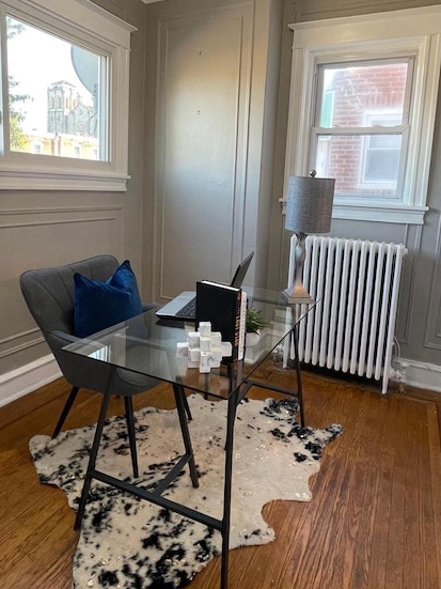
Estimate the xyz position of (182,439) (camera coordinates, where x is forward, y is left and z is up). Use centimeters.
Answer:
(213, 19, -71)

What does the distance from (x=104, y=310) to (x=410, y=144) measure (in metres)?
2.13

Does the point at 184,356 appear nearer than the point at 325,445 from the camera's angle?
Yes

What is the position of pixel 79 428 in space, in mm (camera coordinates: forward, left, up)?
(2205, 727, -673)

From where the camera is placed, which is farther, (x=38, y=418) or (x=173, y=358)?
(x=38, y=418)

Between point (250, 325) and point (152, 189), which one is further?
point (152, 189)

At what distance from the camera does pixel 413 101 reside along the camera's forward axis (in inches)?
94.3

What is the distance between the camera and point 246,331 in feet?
5.20

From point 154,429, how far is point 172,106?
2214 mm

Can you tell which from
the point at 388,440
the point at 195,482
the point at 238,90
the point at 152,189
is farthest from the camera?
the point at 152,189

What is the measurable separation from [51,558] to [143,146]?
258 centimetres

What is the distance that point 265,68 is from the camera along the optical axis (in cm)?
249

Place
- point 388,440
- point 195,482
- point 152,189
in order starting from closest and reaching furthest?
1. point 195,482
2. point 388,440
3. point 152,189

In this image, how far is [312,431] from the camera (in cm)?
223

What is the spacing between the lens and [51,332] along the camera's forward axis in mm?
1682

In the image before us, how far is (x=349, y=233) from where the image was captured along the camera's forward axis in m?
2.74

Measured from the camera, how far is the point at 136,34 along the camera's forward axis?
2.77 m

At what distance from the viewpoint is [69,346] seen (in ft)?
4.95

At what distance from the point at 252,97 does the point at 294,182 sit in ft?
2.76

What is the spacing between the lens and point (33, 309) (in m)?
1.71

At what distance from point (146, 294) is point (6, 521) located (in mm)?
1881

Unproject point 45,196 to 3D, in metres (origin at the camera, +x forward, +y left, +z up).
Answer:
(2.40, 1.06, 0.61)

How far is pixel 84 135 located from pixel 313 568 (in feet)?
8.63
